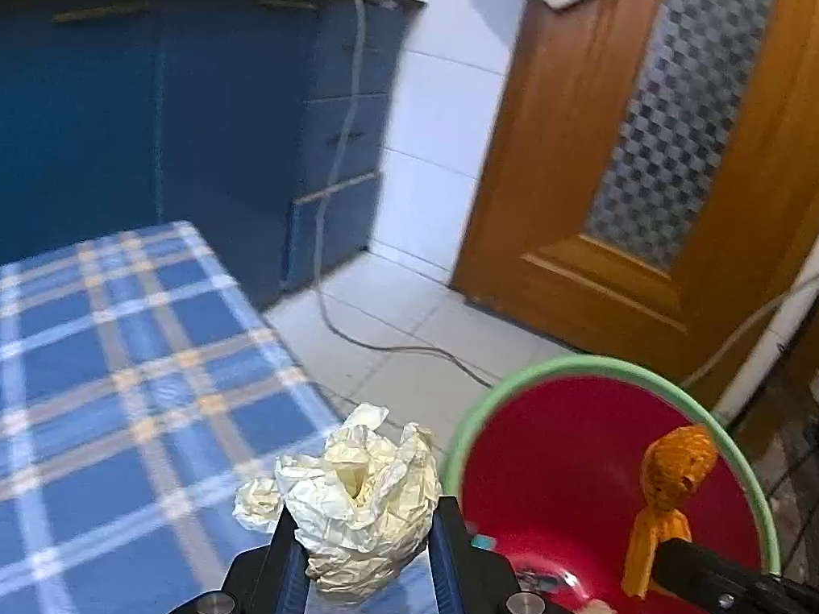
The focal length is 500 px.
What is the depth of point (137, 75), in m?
0.548
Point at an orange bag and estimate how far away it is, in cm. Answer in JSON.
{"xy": [677, 475], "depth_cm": 13.9}
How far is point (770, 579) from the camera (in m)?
0.118
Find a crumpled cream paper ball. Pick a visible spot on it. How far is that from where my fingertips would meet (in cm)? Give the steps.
Where the fingertips would meet: pixel (374, 511), depth: about 13.1 cm
Crumpled cream paper ball: pixel (359, 504), depth: about 10.5 cm
Ahead = object depth - fingertip depth = 10.5 - 13.1 = -2.6 cm
Right of the fingertips: about -0.3 cm
Down from the fingertips: about -0.8 cm
Distance = sqrt(ahead^2 + right^2 + down^2) = sqrt((-2.6)^2 + (-0.3)^2 + (-0.8)^2) = 2.7 cm
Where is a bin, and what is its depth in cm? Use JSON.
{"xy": [556, 443], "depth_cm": 39.1}
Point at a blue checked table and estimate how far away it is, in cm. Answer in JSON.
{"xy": [64, 411], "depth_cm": 22.5}
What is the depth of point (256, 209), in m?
0.971
